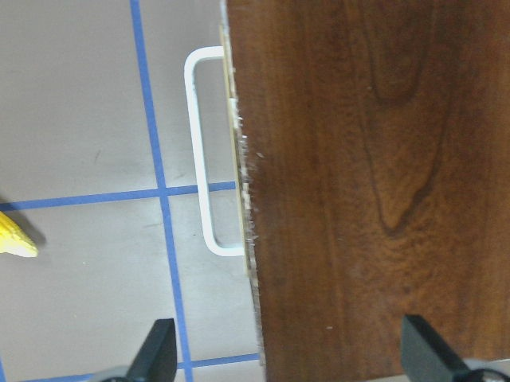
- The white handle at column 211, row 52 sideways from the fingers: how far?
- 0.067 meters left, roughly.
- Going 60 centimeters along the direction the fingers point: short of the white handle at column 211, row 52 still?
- no
